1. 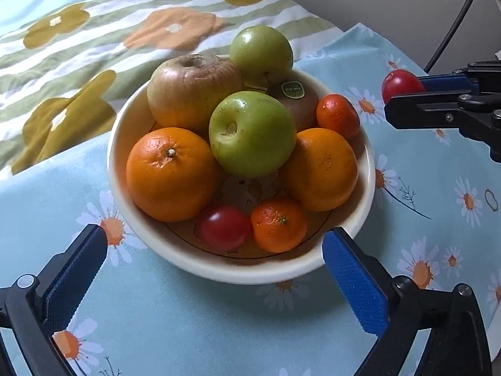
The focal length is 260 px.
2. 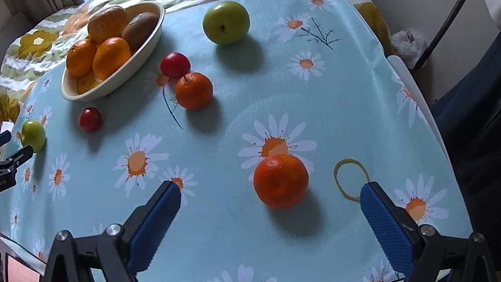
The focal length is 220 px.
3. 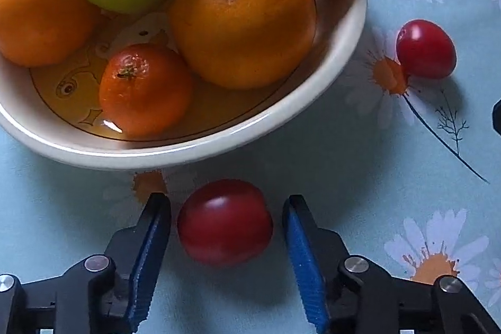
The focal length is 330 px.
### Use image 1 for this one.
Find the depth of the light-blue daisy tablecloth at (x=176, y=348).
Maybe 12.7 cm.

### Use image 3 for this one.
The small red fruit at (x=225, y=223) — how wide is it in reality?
I'd say 3.2 cm.

